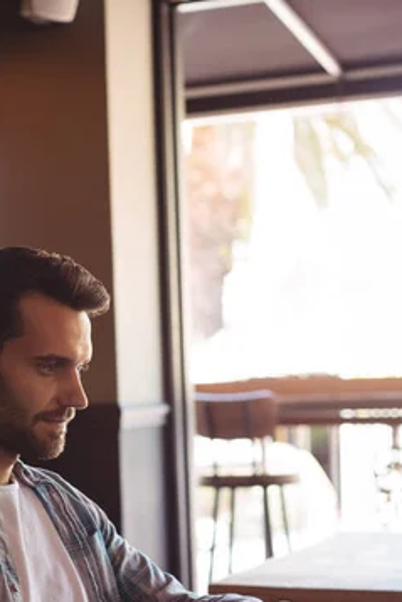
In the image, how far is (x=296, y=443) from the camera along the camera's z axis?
7.02m

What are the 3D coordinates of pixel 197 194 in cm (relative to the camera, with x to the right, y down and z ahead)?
(-4, -134, 1652)

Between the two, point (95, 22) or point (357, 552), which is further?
point (95, 22)

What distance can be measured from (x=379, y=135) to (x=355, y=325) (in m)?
2.09

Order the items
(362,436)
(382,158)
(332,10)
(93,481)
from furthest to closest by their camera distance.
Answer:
(382,158) > (362,436) > (332,10) > (93,481)

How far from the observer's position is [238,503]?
8898mm

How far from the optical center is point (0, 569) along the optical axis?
1.43m

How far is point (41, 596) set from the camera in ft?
5.04

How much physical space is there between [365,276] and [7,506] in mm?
13103

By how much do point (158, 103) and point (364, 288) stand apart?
9.93 meters

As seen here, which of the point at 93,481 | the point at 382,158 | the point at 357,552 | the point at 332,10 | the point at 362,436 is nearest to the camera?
the point at 357,552

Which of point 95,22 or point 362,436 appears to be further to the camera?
point 362,436

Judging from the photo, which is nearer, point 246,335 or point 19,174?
point 19,174

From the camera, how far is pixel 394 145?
14029 millimetres

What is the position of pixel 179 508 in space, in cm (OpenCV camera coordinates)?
(-8, 74, 463)

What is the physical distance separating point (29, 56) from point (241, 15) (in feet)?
4.69

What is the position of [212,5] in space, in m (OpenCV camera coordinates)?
(0.04, -1.07, 4.79)

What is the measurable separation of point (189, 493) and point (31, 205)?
118cm

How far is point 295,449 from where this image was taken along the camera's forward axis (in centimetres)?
703

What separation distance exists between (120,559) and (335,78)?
4.81m

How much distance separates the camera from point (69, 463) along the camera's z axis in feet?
14.2

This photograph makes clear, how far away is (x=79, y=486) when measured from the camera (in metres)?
4.32

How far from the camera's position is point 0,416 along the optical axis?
60.7 inches
